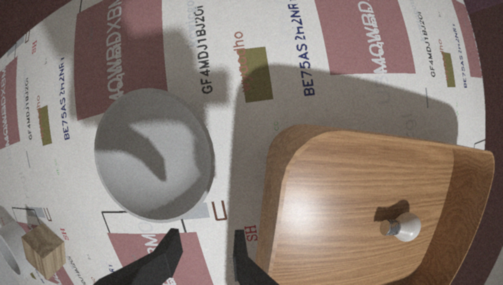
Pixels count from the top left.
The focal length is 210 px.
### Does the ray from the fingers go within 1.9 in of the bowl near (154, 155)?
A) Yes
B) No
B)

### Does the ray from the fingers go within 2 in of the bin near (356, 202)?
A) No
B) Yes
A)

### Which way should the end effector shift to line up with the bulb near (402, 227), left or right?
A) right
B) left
A)

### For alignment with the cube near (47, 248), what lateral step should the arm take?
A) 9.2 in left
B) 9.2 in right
A)

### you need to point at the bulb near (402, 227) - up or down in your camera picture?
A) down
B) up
A)

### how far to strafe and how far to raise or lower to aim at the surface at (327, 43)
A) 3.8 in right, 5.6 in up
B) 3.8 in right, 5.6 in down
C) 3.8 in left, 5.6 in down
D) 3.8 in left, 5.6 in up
A)

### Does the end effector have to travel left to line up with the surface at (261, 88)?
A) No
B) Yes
A)

